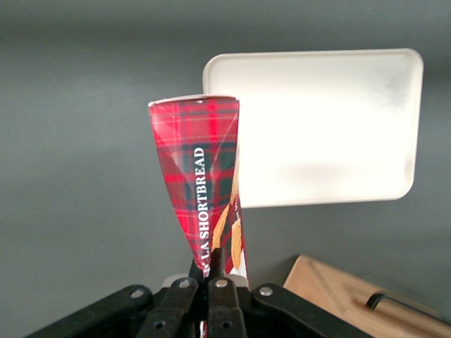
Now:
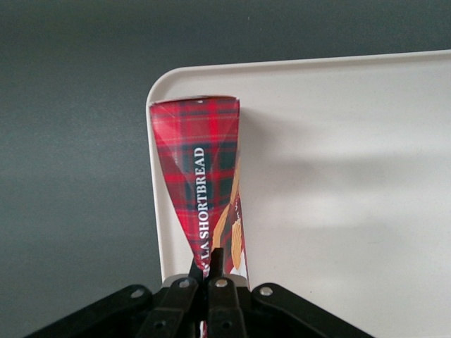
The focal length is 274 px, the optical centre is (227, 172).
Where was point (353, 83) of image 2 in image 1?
[304, 66]
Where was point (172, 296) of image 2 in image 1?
on the gripper
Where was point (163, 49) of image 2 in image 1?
[210, 44]
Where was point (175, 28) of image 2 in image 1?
[217, 34]
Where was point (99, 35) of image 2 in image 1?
[177, 36]
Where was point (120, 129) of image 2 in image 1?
[186, 85]
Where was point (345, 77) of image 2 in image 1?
[300, 62]
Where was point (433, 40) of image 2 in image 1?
[343, 46]
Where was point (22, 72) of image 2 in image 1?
[135, 54]
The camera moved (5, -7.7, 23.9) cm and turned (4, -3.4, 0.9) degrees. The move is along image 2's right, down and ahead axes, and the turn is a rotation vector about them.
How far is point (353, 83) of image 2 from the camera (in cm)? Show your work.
In image 1: (304, 66)
Lens distortion: small
With the camera's turn undone = (304, 66) rotated by (-4, 3.4, -0.9) degrees = (318, 84)
Shift in x = 318 - 353 = -35 px
Pixels from centre = 318 - 227 = 91 px
Depth = (focal length · move right - pixels from centre · move ahead) / shift = (274 · 5 - 91 · 23.9) / (-35) = (1370 - 2174.9) / (-35) = -804.9 / (-35) = 23.0 cm
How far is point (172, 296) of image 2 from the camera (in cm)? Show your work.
In image 1: it moves with the camera, so can't triangulate
Depth ≈ 10.7 cm
